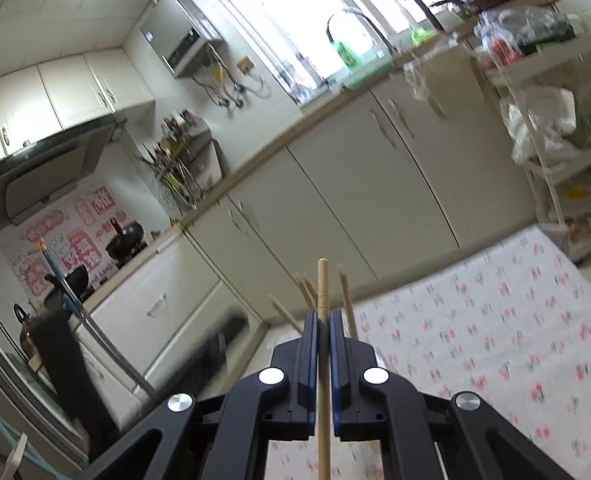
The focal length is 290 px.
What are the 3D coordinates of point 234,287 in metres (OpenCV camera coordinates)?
(-0.333, 0.254, 1.557)

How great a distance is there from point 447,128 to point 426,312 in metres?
0.687

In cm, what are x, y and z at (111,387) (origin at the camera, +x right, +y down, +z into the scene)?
(-73.8, 56.1, 87.5)

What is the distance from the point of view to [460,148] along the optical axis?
0.799 m

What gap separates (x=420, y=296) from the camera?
15.63 inches

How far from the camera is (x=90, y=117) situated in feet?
4.153

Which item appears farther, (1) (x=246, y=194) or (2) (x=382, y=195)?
(1) (x=246, y=194)

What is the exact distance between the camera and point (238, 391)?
0.072 m

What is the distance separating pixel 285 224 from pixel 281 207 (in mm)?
78

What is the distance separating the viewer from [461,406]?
5.6cm

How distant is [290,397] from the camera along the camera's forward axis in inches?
2.91

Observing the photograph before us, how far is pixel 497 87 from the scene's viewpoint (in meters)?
0.579

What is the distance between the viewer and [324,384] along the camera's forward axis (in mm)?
111

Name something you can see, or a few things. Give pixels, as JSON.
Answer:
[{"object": "single upright wooden chopstick", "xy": [323, 291]}]

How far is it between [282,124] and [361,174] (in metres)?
0.780

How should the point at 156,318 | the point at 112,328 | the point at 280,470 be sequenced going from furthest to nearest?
the point at 156,318 > the point at 112,328 > the point at 280,470

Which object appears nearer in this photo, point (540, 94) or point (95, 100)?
point (540, 94)

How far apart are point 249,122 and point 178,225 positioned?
28.43 inches
